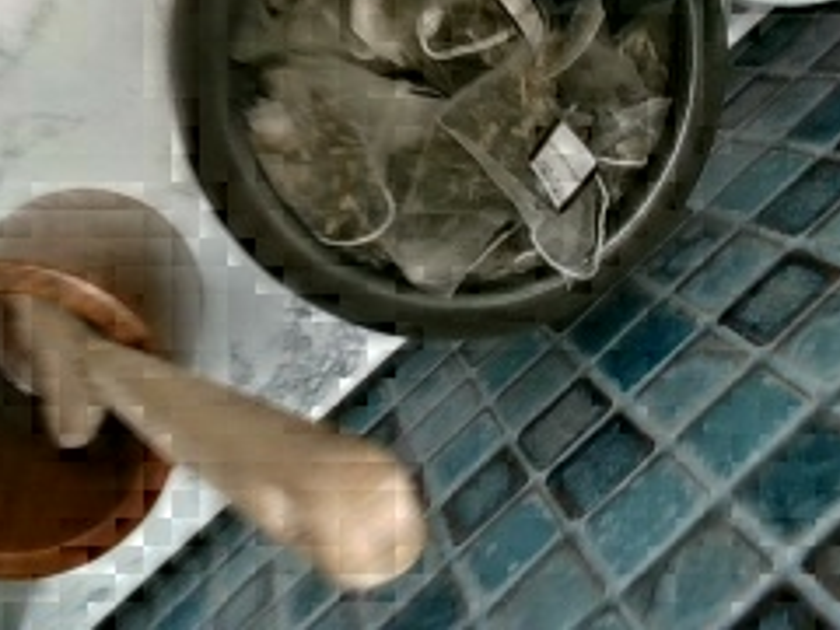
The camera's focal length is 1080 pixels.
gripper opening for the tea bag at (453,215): 0.034 meters.
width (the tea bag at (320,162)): 0.028 meters.
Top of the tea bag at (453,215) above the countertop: 0.148 meters.
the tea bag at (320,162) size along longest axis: 0.048 meters.
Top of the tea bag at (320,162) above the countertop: 0.148 meters.
